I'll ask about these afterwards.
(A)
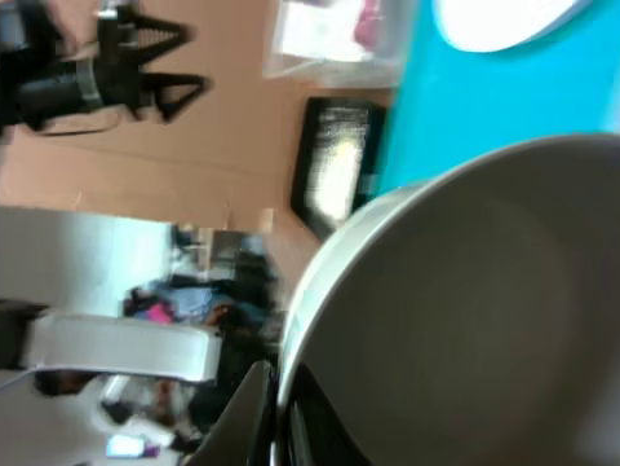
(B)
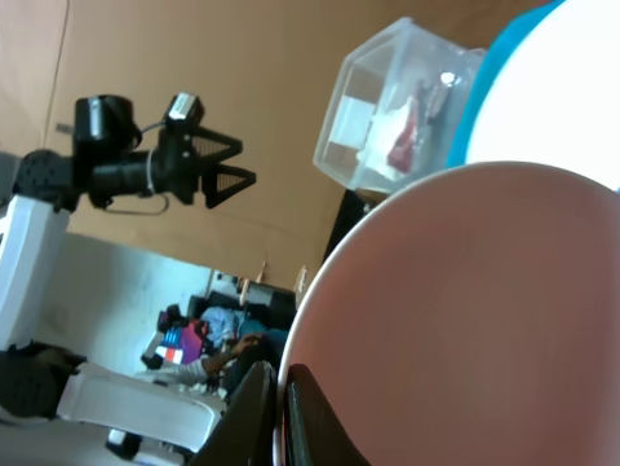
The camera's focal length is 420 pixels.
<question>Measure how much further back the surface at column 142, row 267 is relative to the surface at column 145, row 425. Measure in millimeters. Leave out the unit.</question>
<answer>3419</answer>
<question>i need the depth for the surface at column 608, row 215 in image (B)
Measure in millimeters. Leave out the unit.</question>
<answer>131</answer>
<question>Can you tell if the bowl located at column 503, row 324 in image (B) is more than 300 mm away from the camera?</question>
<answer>no</answer>
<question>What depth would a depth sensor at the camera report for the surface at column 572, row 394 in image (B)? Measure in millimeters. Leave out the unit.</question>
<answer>144</answer>
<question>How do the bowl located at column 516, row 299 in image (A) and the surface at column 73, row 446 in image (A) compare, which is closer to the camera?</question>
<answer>bowl located at column 516, row 299 in image (A)</answer>
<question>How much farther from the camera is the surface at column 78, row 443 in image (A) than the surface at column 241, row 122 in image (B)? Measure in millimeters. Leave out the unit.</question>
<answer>2486</answer>
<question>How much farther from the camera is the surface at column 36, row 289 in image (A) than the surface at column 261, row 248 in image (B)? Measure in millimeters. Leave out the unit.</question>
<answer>2514</answer>
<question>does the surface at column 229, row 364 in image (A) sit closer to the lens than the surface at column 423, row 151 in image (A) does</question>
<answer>no</answer>
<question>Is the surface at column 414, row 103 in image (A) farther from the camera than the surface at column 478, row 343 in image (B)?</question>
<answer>yes</answer>
